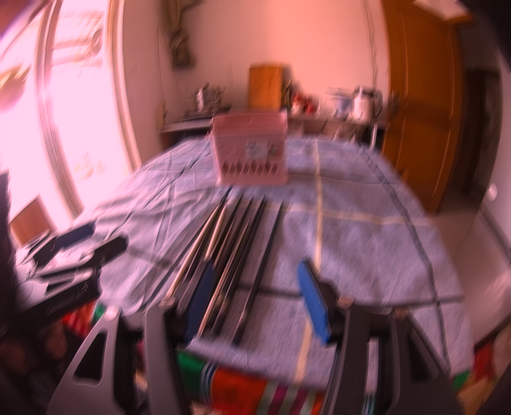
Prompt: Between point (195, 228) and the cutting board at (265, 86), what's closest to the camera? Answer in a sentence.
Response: Between point (195, 228) and the cutting board at (265, 86), the lens is nearest to point (195, 228).

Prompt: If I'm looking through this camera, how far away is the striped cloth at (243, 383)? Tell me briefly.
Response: The depth of the striped cloth at (243, 383) is 112 millimetres.

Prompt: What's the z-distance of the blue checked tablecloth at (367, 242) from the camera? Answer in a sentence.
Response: The blue checked tablecloth at (367, 242) lies at roughly 235 millimetres from the camera.

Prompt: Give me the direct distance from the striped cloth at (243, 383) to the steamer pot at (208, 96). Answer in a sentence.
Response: Taking depth into account, the striped cloth at (243, 383) and the steamer pot at (208, 96) are 1723 millimetres apart.

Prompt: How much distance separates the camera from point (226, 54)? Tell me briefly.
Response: The distance from the camera to point (226, 54) is 1375 millimetres.

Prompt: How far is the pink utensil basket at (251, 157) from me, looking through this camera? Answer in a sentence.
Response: Measured from the camera, the pink utensil basket at (251, 157) is 365 millimetres away.

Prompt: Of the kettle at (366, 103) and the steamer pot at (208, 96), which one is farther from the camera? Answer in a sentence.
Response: From the camera's viewpoint, the farther of the steamer pot at (208, 96) and the kettle at (366, 103) is the steamer pot.

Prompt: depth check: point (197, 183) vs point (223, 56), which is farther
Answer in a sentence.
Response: Given point (197, 183) and point (223, 56), the farther one from the lens is point (223, 56).

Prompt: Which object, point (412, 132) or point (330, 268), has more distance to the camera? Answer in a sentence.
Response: Between point (412, 132) and point (330, 268), the greater distance from the camera belongs to point (412, 132).

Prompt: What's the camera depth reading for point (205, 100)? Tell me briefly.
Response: The camera is separated from point (205, 100) by 1395 millimetres.

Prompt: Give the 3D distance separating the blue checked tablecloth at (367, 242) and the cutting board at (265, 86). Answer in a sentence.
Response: The blue checked tablecloth at (367, 242) and the cutting board at (265, 86) sit about 1682 millimetres from each other.

